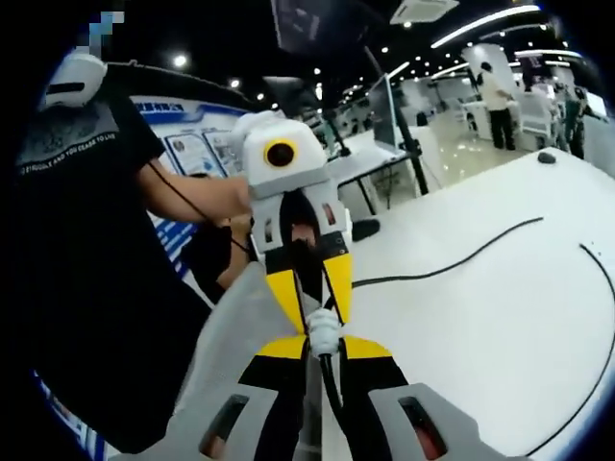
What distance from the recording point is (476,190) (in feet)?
1.471

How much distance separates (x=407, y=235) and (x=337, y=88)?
5139 millimetres

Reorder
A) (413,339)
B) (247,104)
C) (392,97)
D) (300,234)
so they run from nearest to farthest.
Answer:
1. (300,234)
2. (413,339)
3. (392,97)
4. (247,104)

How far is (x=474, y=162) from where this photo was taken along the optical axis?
2.191 metres

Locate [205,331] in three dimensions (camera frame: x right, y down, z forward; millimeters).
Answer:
(-158, 131, 235)

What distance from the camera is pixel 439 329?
23.5 centimetres

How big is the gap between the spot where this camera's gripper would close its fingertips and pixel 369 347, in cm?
4.3

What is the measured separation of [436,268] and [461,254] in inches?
2.51

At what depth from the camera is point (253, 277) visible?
33.7 cm

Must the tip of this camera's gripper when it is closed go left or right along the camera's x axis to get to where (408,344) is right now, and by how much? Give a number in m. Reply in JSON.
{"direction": "right", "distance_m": 0.128}

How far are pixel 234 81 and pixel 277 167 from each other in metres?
3.396

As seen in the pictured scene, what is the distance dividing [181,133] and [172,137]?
0.157 m

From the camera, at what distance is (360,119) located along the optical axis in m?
4.450

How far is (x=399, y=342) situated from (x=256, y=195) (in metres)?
0.271

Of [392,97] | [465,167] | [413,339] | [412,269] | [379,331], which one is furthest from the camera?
[465,167]

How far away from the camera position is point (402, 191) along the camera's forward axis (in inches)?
87.28

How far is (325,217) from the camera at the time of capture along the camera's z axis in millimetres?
172

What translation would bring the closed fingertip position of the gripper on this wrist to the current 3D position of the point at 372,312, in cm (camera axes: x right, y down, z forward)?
(9.1, 6.4, 19.8)

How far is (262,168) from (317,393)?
305 millimetres

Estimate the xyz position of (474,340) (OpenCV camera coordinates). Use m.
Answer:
(0.215, 0.138, 0.189)

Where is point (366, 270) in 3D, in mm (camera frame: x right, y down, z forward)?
(106, 66, 420)

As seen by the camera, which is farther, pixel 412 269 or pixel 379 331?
pixel 412 269

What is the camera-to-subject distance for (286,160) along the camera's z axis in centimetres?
14.7

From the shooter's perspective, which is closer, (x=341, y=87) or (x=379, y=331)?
(x=379, y=331)

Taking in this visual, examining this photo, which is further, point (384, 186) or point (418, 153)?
point (384, 186)

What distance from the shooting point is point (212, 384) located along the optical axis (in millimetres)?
188

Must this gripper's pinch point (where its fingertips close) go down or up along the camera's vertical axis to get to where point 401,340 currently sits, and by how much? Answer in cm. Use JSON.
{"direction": "down", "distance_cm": 8.8}
